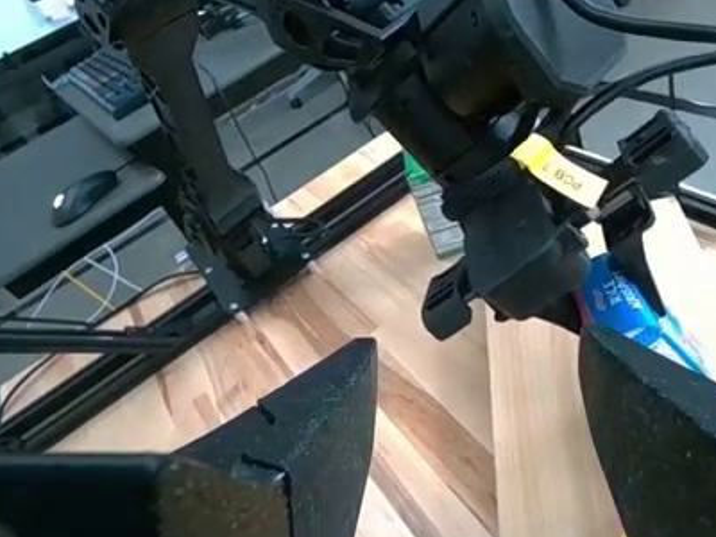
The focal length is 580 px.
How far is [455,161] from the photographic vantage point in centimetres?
30.4

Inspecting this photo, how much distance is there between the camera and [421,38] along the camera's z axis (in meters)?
0.265

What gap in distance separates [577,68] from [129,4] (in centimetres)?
35.7

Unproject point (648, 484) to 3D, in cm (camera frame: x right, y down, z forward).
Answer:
(3.9, 2.9, 7.4)

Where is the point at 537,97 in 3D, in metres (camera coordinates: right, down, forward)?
(0.077, -0.073, 0.238)

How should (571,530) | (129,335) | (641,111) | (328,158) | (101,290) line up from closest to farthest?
(571,530), (129,335), (641,111), (101,290), (328,158)

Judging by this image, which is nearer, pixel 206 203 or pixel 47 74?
pixel 206 203

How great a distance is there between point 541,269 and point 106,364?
64.0 cm

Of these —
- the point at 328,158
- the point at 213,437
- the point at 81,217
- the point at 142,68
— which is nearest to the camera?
the point at 213,437

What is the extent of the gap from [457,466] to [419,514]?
0.049m

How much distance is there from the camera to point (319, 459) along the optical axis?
7.1 cm

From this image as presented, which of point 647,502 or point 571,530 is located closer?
point 647,502

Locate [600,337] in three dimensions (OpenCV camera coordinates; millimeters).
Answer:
(40, 11, 92)

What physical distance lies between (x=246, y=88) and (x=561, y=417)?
84.6 cm

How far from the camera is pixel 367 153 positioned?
0.929 m

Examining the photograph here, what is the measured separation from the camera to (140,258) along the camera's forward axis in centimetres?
274.2

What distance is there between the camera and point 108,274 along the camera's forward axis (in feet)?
9.022

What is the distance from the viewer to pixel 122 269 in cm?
273.6

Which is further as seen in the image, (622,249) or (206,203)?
(206,203)

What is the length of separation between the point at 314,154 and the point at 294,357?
8.081ft

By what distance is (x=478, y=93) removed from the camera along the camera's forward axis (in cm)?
25.3

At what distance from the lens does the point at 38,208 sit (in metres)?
1.110

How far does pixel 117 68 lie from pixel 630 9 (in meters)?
2.779
